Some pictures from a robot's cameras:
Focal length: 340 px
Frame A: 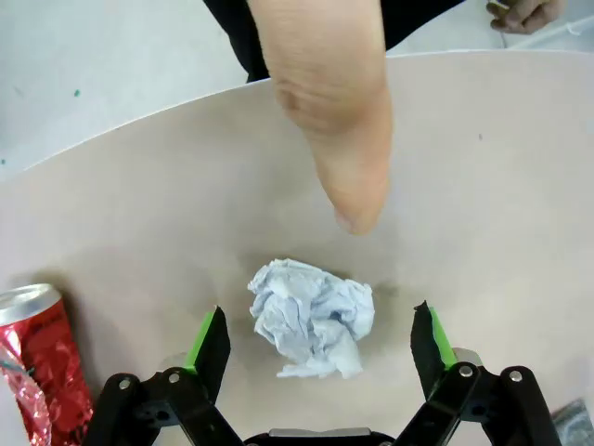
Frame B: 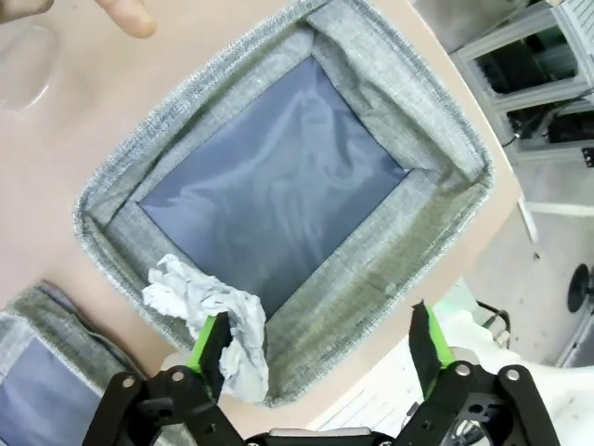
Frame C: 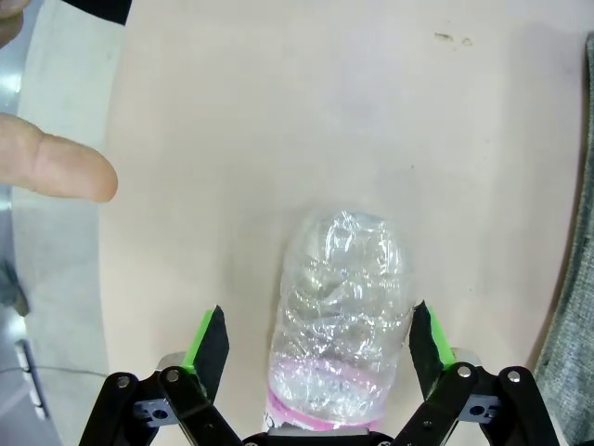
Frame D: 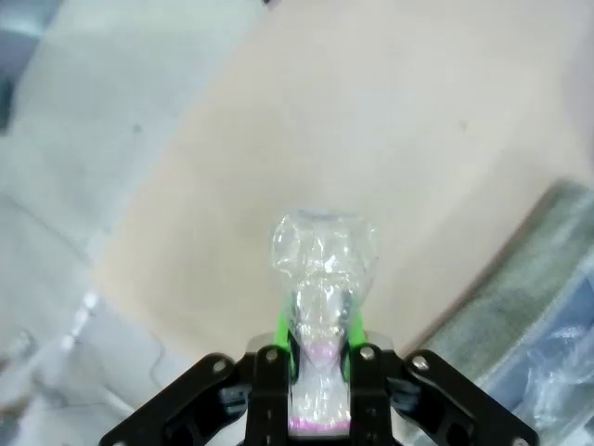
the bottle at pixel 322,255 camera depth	0.14 meters
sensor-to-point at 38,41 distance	0.98 meters
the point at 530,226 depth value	0.25 meters
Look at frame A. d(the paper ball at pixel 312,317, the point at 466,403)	0.07 meters
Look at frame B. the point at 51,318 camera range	0.21 meters
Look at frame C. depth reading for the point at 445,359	0.10 meters
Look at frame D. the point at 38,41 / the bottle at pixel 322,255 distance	1.66 meters
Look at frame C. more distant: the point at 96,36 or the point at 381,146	The point at 96,36
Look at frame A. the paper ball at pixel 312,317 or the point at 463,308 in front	The paper ball at pixel 312,317
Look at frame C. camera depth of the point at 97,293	1.16 meters
